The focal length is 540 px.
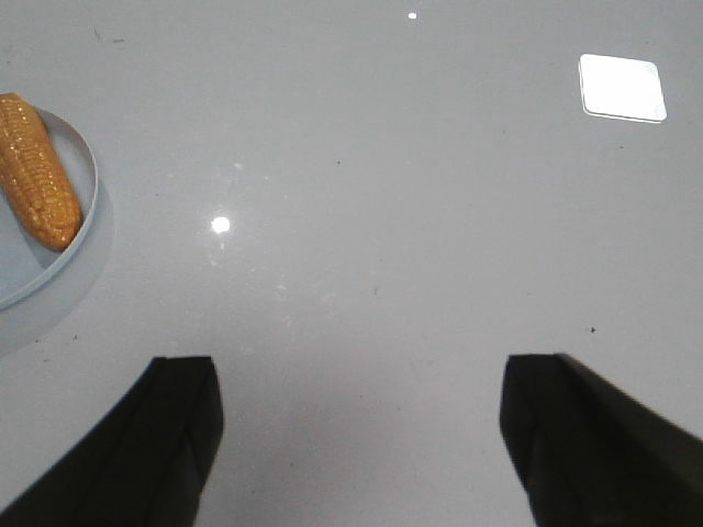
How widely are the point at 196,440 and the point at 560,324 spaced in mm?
332

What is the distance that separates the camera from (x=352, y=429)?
0.336 meters

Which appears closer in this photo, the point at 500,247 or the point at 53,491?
the point at 53,491

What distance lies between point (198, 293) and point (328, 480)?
150mm

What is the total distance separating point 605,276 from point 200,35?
1.320ft

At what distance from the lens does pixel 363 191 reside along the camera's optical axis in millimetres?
423

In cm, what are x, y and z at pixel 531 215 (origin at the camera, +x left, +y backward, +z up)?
(-14.2, -42.0, 2.7)

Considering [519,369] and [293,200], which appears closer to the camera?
[519,369]

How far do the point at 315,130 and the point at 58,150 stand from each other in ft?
0.663

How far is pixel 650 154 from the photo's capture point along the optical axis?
1.499 feet

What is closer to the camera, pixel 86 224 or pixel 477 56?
pixel 86 224

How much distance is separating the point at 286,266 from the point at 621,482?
32.0cm

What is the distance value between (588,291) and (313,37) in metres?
0.327

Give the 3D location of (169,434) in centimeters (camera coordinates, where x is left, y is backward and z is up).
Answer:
(2.9, -8.8, -3.0)

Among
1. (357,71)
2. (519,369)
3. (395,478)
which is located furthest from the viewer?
(357,71)

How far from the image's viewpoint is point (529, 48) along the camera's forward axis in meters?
0.513

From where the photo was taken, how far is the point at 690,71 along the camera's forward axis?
510 millimetres

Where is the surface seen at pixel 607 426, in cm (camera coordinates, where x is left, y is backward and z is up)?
(-4.1, -8.6, -2.8)

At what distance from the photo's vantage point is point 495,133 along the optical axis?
0.460 m

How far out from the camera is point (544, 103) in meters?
0.479

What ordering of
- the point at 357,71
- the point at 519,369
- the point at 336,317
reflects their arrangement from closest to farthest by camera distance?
the point at 519,369 < the point at 336,317 < the point at 357,71

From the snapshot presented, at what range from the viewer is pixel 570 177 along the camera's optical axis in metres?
0.441

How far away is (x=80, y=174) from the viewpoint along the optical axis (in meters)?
0.418
